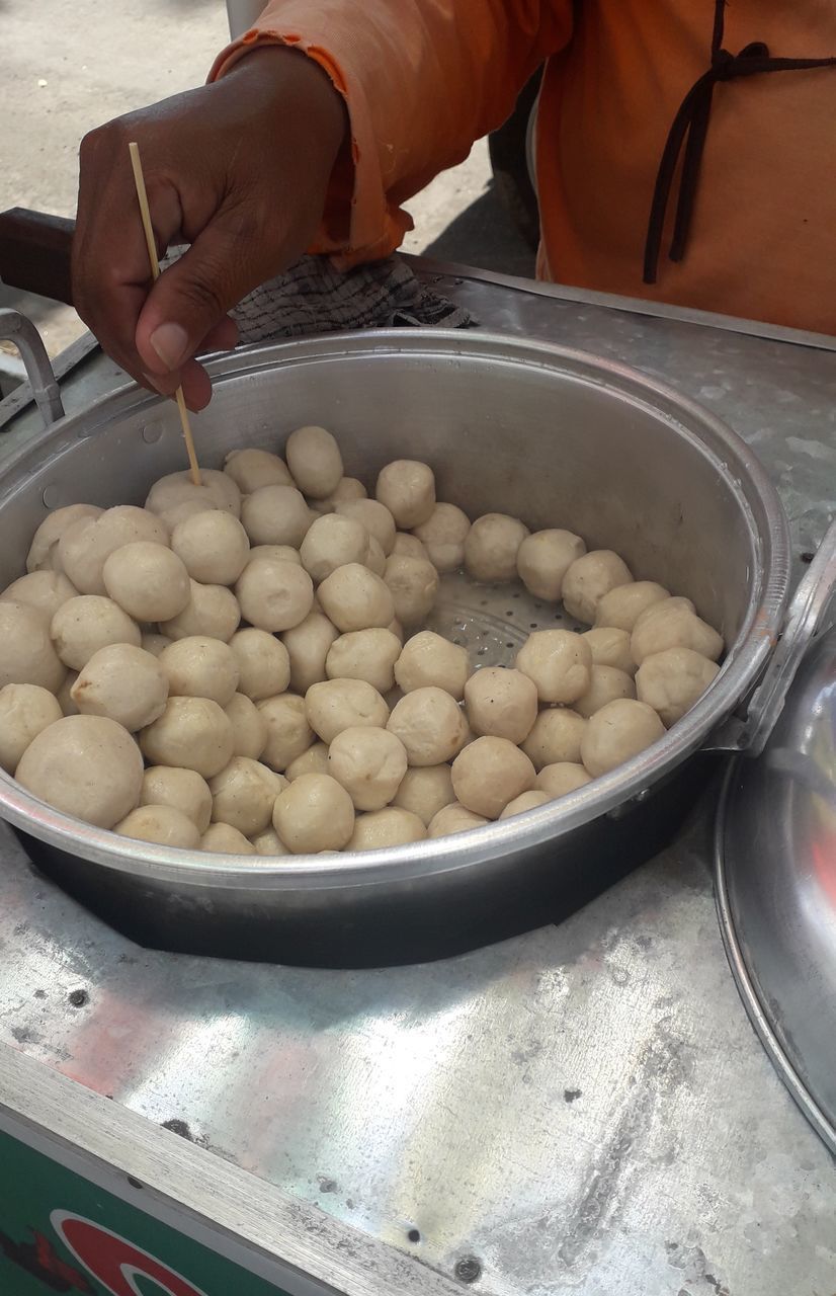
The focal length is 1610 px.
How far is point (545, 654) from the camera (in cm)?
65.5
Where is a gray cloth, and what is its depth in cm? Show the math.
Pixel: (344, 301)
Edge pixels: (232, 311), (468, 311)
Span in pixels = 468 - 232 = 236 px
Real span ~ 11.0 cm
Depth = focal length * real span / span in pixels = 1610 * 11.0 / 236 = 75.0 cm
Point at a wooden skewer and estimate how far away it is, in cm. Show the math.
Pixel: (155, 275)
Edge pixels: (131, 143), (198, 485)
Span in pixels = sqrt((198 - 131)**2 + (485 - 143)**2) = 349 px
Real span ~ 12.4 cm
Depth = focal length * real span / span in pixels = 1610 * 12.4 / 349 = 57.2 cm
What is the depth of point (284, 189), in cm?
63.6
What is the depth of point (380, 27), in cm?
69.3
